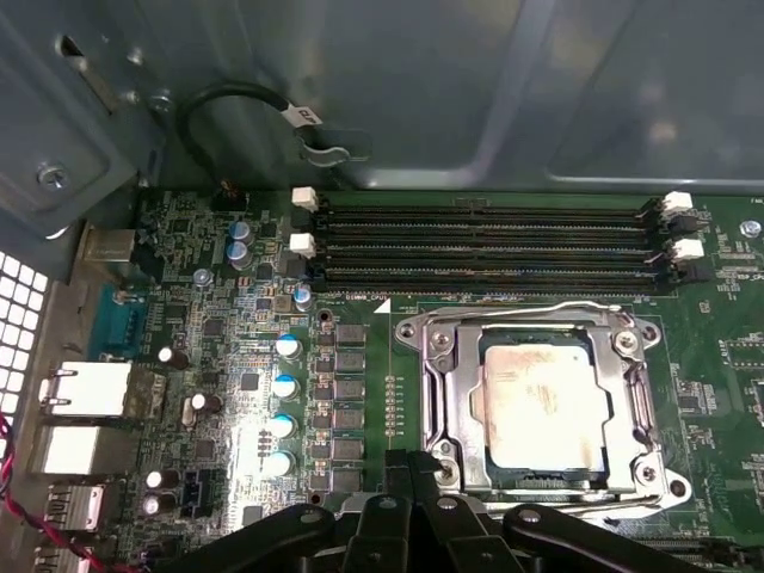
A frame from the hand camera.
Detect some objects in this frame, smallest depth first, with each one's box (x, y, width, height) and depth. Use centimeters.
cylindrical capacitor: [142, 493, 35, 23], 15.2 cm
cylindrical capacitor: [146, 469, 34, 19], 15.7 cm
cylindrical capacitor: [264, 450, 32, 28], 16.1 cm
cylindrical capacitor: [267, 413, 31, 26], 16.4 cm
cylindrical capacitor: [191, 393, 31, 20], 16.6 cm
cylindrical capacitor: [271, 374, 29, 26], 16.8 cm
cylindrical capacitor: [158, 346, 32, 24], 17.1 cm
cylindrical capacitor: [275, 334, 27, 27], 17.3 cm
green motherboard: [119, 191, 645, 368], 17.4 cm
black cable: [175, 81, 176, 108], 17.7 cm
cylindrical capacitor: [292, 284, 22, 28], 18.0 cm
cylindrical capacitor: [227, 241, 26, 30], 18.5 cm
cylindrical capacitor: [192, 269, 22, 20], 18.9 cm
cylindrical capacitor: [229, 221, 24, 25], 18.9 cm
black RAM slot: [316, 273, 348, 22], 18.9 cm
black RAM slot: [325, 245, 328, 21], 19.3 cm
black RAM slot: [320, 207, 322, 20], 19.7 cm

